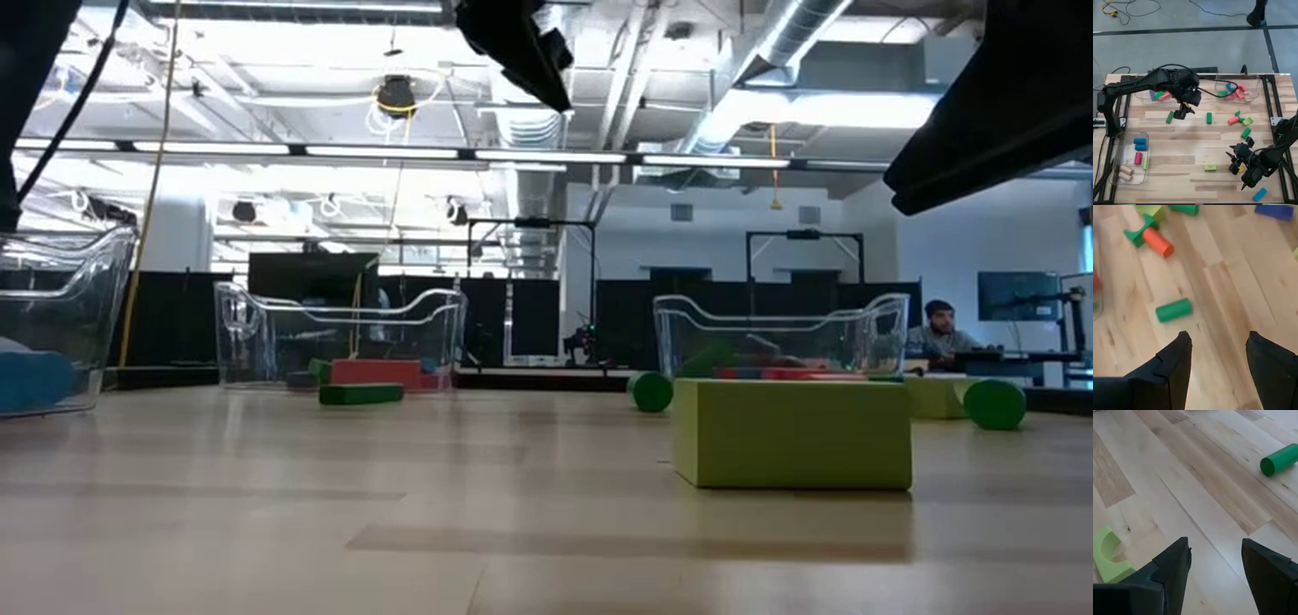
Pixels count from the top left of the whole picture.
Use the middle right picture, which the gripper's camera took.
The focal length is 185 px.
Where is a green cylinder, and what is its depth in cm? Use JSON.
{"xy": [1173, 310], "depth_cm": 32.4}
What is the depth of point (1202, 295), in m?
0.356
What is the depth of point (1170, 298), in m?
0.357
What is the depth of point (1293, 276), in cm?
35.8
